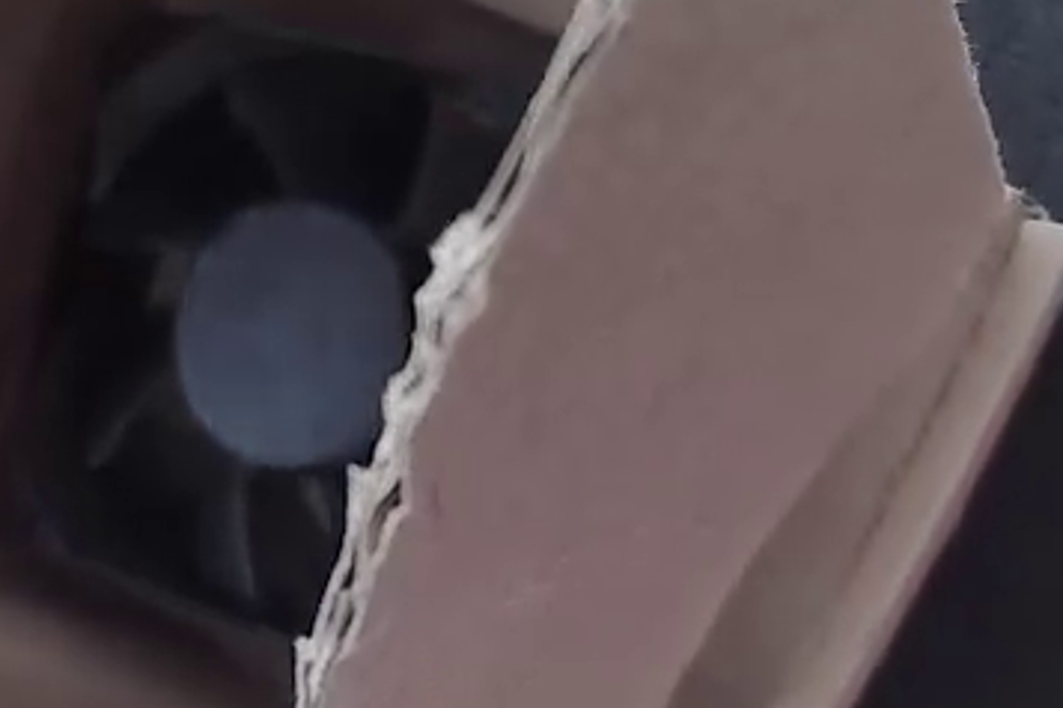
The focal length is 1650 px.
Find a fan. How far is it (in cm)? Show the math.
Pixel: (278, 177)
Edge pixels: (134, 573), (334, 44)
Size in the image = sqrt((334 - 134)^2 + (573 - 44)^2) = 566 px
True size: about 10.1 cm
Distance = focal length * true size / size in the image = 1650 * 10.1 / 566 = 29.4 cm
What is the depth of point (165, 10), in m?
0.279
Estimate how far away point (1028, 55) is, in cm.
23.3
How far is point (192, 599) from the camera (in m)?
0.290
